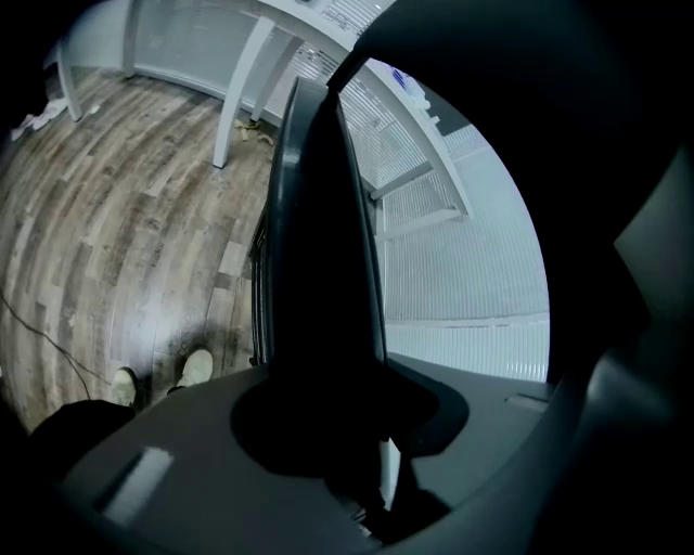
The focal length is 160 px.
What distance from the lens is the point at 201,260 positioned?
0.55 metres

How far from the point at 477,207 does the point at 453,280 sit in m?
0.48

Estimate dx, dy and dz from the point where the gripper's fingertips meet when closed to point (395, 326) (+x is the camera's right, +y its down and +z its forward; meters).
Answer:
(0.333, 0.290, 0.934)

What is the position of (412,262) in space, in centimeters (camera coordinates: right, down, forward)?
(46.8, -9.1, 106.9)

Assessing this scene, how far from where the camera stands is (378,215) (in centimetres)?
142.4

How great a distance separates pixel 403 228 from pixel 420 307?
1.771ft

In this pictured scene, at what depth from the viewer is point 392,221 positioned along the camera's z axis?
1.32 meters

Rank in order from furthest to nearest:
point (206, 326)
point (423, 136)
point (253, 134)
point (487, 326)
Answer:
point (253, 134) > point (487, 326) > point (206, 326) > point (423, 136)

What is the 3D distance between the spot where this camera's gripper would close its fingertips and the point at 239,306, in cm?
70.2

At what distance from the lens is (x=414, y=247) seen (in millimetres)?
1086

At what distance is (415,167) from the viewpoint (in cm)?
109.0

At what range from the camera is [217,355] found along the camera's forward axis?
1.753ft

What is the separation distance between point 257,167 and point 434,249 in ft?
3.85

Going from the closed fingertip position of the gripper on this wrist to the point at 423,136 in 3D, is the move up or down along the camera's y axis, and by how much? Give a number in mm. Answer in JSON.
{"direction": "up", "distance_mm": 542}

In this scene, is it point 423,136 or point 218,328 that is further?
point 218,328

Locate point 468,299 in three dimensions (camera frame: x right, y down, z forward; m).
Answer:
(0.662, 0.126, 0.740)

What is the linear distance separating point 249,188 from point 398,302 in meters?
1.13

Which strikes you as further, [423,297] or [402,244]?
[402,244]

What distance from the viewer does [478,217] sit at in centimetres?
77.5

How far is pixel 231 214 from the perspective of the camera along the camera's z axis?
651 millimetres

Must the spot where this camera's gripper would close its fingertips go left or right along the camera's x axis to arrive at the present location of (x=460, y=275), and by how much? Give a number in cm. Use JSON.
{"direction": "right", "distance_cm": 64.4}

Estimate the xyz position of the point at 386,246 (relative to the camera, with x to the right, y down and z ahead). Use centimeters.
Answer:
(34.1, -23.9, 128.6)

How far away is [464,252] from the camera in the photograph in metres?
0.81

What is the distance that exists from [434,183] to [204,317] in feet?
5.35

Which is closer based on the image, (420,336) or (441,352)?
(441,352)

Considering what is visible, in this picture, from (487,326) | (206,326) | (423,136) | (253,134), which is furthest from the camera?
(253,134)

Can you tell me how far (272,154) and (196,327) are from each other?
101.9 centimetres
